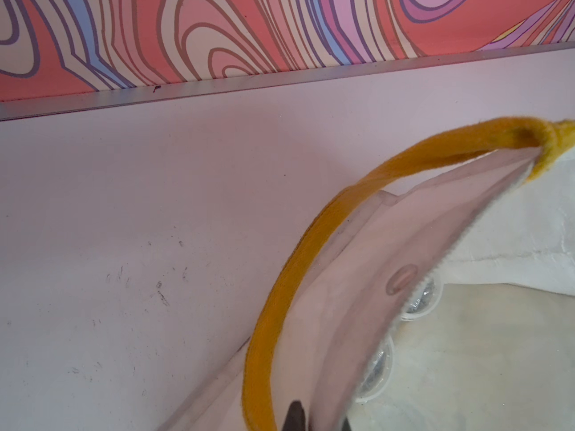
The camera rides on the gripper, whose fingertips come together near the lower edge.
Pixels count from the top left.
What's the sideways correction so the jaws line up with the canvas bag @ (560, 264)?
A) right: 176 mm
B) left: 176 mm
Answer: A) right: 176 mm
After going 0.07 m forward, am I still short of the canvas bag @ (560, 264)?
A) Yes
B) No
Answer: A) Yes
